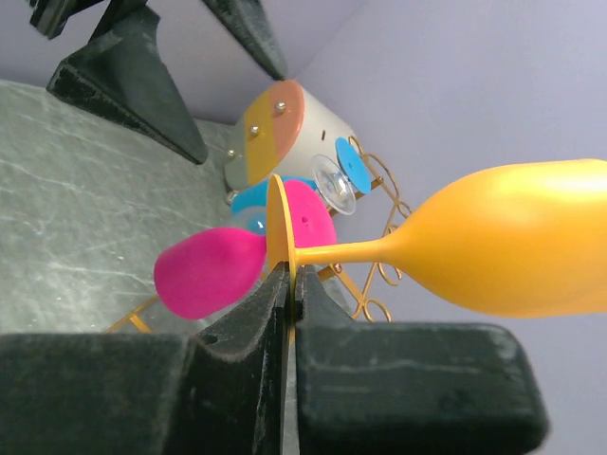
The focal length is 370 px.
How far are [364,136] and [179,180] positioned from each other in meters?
0.413

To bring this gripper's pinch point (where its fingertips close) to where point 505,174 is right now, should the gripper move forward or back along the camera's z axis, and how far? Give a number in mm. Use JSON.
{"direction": "forward", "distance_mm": 25}

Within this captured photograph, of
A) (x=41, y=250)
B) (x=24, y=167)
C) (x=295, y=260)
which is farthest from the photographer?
(x=24, y=167)

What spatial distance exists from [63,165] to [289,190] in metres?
0.434

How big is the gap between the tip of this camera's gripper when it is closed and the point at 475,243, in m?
0.076

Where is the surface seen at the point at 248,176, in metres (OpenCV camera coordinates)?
(-0.118, -0.092, 0.712)

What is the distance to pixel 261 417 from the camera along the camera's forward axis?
0.063 metres

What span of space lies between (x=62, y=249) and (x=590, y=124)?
0.824 meters

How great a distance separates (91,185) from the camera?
57.1 cm

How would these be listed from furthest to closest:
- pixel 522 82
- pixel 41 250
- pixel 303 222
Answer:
pixel 522 82 > pixel 41 250 > pixel 303 222

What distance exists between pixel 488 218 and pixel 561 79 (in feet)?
2.059

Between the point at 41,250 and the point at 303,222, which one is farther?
the point at 41,250

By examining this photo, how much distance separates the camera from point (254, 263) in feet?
1.118

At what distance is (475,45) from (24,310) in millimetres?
823

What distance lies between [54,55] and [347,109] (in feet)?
1.865

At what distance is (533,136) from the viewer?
654 mm

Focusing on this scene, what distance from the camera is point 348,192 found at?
394 millimetres

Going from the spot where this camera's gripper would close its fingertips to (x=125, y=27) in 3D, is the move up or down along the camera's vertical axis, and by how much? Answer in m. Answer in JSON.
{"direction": "up", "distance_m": 0.127}

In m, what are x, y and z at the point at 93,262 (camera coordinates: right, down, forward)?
(-0.301, 0.052, 0.513)

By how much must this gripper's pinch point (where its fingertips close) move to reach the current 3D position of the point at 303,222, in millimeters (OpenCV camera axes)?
(-3, -19, 167)

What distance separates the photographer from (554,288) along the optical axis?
160mm

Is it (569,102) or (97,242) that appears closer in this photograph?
(97,242)

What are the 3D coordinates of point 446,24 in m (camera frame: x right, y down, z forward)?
(0.266, -0.393, 0.723)

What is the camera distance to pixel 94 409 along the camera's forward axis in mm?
29

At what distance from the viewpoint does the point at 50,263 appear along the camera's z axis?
0.473m

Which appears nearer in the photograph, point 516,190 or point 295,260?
point 295,260

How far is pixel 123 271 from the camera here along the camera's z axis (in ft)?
1.767
